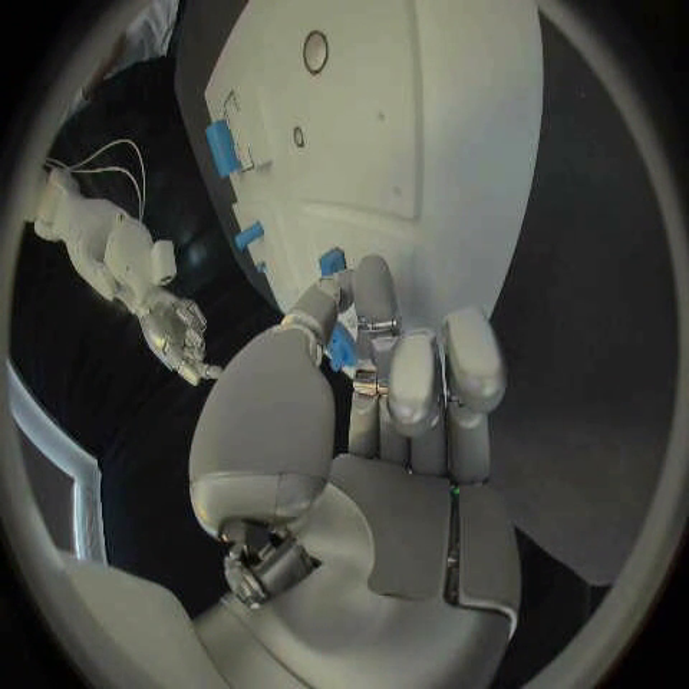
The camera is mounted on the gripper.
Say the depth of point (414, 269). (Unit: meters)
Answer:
I'd estimate 0.106 m.
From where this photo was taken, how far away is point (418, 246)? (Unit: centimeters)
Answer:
Looks like 9.6 cm.
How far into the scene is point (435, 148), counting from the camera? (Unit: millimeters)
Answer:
Maybe 62 mm.
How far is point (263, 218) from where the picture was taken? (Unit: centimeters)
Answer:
I'd say 21.2 cm.
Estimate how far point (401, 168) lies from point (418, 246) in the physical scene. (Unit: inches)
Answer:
Straight line: 1.4 in.
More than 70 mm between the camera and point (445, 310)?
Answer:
yep
